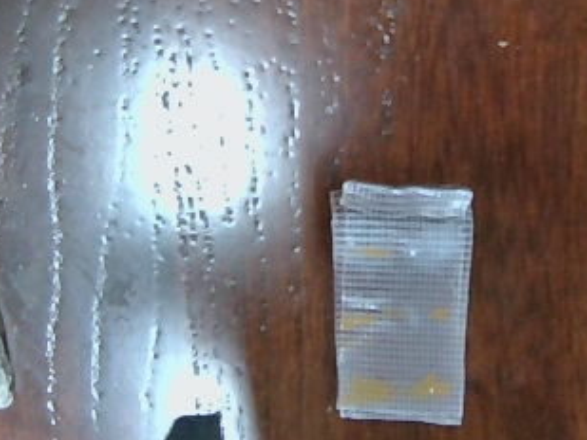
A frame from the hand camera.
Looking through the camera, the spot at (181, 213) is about 22 cm away.
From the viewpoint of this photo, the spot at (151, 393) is 24 cm away.
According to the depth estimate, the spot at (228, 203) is 22 cm from the camera.
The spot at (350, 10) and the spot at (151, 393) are 11 cm apart.
